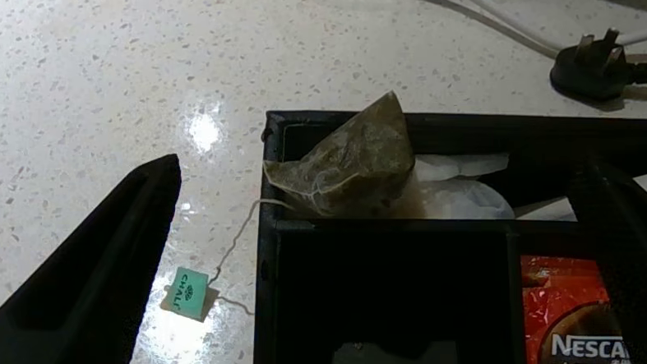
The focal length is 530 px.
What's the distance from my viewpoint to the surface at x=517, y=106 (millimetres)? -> 303 millimetres
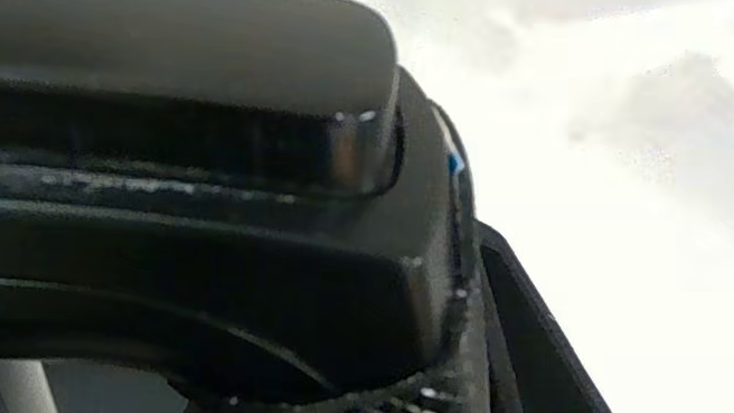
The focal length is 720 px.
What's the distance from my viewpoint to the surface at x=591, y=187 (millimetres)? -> 437 millimetres
